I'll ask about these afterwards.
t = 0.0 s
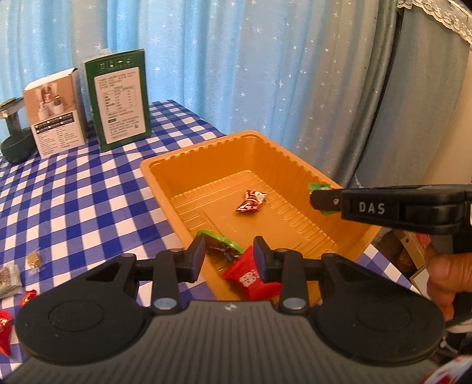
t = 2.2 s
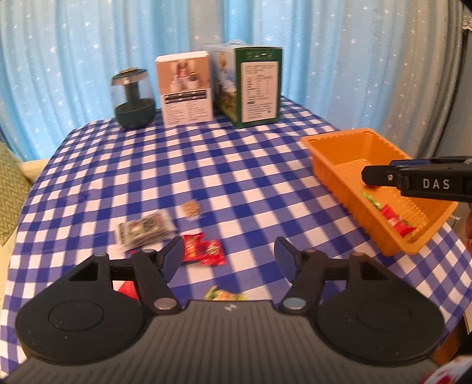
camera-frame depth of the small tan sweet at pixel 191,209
Approximately 322 mm
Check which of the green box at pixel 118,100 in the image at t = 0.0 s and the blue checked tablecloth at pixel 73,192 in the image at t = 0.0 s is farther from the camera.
The green box
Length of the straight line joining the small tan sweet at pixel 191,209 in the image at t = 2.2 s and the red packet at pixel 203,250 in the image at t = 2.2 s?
Approximately 79 mm
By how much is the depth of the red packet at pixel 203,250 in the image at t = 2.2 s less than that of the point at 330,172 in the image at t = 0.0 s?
896 mm
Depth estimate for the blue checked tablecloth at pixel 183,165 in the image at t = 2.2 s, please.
Approximately 416 mm
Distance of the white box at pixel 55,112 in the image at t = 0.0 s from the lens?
Approximately 364 mm
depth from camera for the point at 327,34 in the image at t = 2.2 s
Approximately 635 mm
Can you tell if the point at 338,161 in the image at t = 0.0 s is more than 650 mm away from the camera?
Yes
